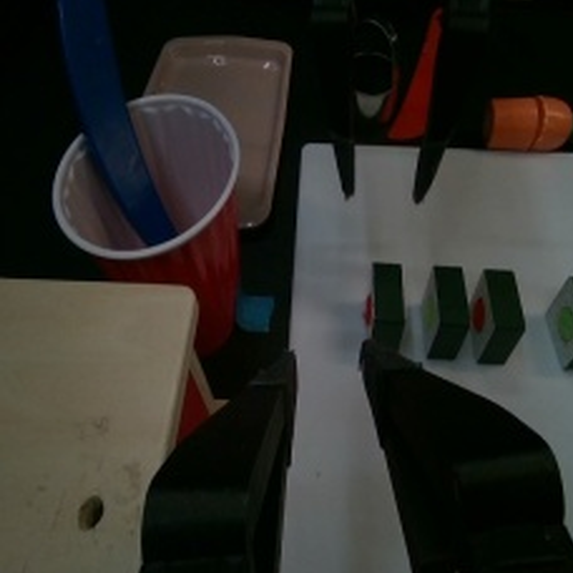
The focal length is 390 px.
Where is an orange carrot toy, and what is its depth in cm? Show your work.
Position in the image: (531, 121)
Edge pixels: (488, 124), (571, 124)
Apparent size = 571 - 488 = 83 px
Real size ≈ 7.1 cm
Distance = focal length × real size / apparent size = 390 × 7.1 / 83 = 33.4 cm
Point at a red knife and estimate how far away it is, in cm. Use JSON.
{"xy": [423, 66], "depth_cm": 39.3}
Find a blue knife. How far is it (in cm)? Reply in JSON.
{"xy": [96, 106], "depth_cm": 19.9}
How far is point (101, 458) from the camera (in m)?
0.135
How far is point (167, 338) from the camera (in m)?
0.156
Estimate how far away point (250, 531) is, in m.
0.071
